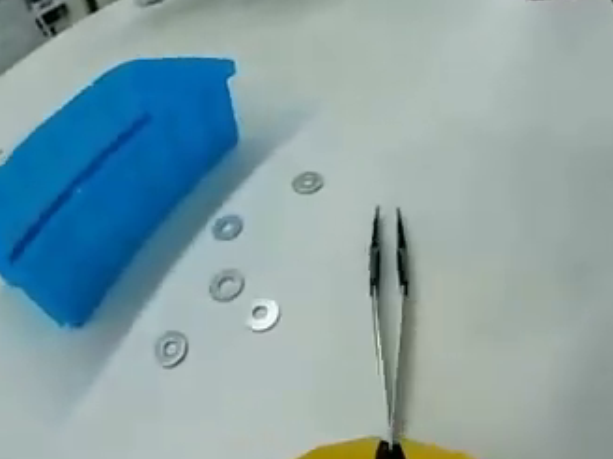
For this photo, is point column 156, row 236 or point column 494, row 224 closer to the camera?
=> Point column 494, row 224.
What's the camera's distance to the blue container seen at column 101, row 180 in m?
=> About 0.162 m.
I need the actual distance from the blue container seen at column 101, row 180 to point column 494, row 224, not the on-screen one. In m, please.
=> About 0.185 m.
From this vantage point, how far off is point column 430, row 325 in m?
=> About 0.145 m.
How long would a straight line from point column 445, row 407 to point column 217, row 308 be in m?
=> About 0.102 m.
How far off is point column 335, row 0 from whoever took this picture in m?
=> About 0.458 m.
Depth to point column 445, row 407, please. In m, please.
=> About 0.123 m.
